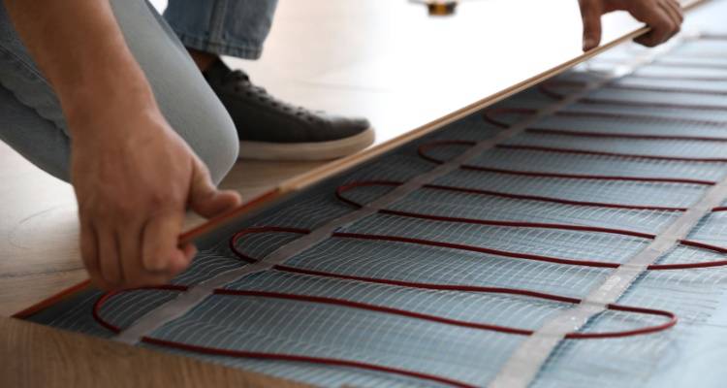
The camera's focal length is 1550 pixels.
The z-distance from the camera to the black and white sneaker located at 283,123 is 2.2 meters.
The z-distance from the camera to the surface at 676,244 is 1.9 meters.
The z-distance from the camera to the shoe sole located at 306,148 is 2.2 meters.
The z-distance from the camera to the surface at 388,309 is 1.7 meters.
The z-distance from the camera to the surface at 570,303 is 1.7 meters.
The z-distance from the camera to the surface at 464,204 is 2.0 meters.
